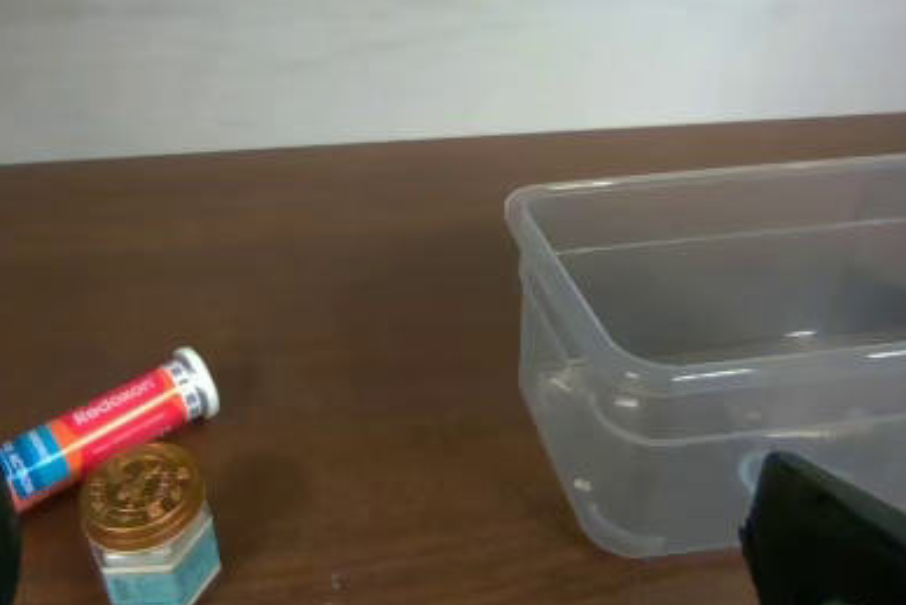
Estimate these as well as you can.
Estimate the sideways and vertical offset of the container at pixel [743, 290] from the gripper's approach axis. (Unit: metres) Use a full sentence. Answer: To center the container at pixel [743, 290] on the tool axis, the gripper moves 0.173 metres to the right and 0.117 metres down.
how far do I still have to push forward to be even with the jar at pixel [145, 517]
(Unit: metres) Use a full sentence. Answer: Along the tool axis, the jar at pixel [145, 517] sits beyond the tool tip by 0.107 metres.
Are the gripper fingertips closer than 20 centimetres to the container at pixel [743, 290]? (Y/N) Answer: N
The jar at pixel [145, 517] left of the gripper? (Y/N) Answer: Y
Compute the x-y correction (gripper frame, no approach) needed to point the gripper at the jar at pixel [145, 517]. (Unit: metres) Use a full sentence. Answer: The sideways and vertical offset from the gripper's axis to the jar at pixel [145, 517] is 0.078 metres to the left and 0.118 metres down.
